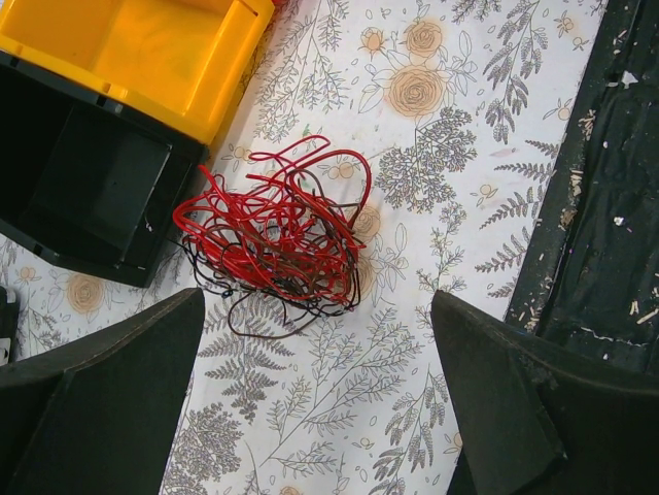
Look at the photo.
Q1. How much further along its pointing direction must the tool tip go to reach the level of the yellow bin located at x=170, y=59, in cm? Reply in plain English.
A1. 27.2 cm.

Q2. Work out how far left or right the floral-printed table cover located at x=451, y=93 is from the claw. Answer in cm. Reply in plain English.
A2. Roughly 9.6 cm right for the floral-printed table cover located at x=451, y=93.

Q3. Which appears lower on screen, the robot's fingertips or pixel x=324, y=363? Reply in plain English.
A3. In the picture, pixel x=324, y=363 appears lower than the robot's fingertips.

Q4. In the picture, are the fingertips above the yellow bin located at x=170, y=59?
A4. No.

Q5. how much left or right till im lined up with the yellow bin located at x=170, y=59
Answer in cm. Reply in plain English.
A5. Roughly 13.3 cm left.

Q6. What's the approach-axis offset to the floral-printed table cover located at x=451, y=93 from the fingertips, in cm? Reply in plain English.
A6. About 19.7 cm.

